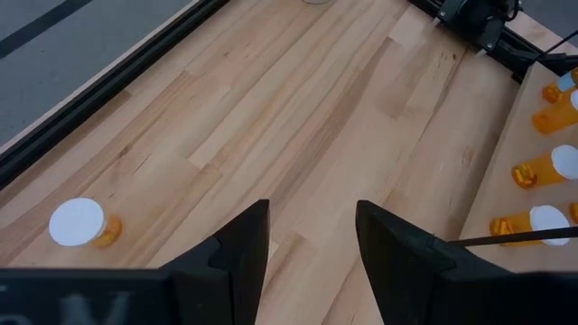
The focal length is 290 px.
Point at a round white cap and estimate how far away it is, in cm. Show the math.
Pixel: (564, 153)
Endpoints: (564, 144), (564, 177)
Apparent span = 177 - 144 = 33 px
Actual span ≈ 4.4 cm
Distance from the camera = focal length * actual span / apparent span = 290 * 4.4 / 33 = 38.7 cm
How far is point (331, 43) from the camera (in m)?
0.50
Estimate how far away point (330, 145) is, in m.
0.43
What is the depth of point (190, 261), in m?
0.06
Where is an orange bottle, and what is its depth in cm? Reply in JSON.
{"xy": [553, 91], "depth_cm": 49.0}
